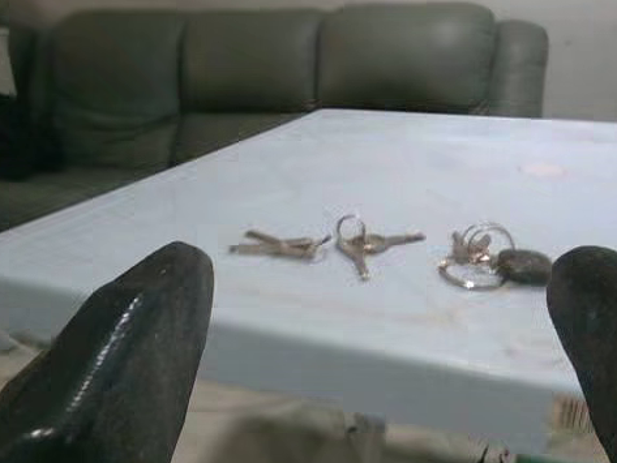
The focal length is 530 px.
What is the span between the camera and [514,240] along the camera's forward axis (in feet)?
1.164

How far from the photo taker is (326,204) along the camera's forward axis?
431 mm

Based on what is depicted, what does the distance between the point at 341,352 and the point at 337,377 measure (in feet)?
0.045

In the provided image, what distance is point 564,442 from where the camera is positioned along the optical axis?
0.729ft

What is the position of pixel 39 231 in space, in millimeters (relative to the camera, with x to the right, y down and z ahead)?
(-187, 0, 381)

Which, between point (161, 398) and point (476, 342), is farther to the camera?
point (476, 342)

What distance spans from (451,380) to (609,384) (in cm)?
17.2

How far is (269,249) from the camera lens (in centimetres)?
34.6

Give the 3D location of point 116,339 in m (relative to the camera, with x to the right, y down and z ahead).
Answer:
(-0.024, 0.013, 0.067)

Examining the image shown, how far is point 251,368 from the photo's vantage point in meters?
0.281

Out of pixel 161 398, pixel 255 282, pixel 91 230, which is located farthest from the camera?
pixel 91 230

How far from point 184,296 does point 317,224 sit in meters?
0.300

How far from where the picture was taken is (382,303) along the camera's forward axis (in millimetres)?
282

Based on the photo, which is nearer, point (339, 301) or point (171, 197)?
point (339, 301)

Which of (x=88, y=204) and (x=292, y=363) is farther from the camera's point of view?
(x=88, y=204)

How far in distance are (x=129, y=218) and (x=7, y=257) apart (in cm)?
9.0

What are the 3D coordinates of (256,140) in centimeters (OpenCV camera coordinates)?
(-6.6, -11.8, 69.1)

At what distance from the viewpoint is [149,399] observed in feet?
0.232

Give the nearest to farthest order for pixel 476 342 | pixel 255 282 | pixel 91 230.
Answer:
pixel 476 342 → pixel 255 282 → pixel 91 230

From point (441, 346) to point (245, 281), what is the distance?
0.119 meters

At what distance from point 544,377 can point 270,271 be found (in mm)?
162

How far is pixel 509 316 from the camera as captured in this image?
26.4 centimetres

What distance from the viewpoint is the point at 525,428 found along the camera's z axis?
231 millimetres
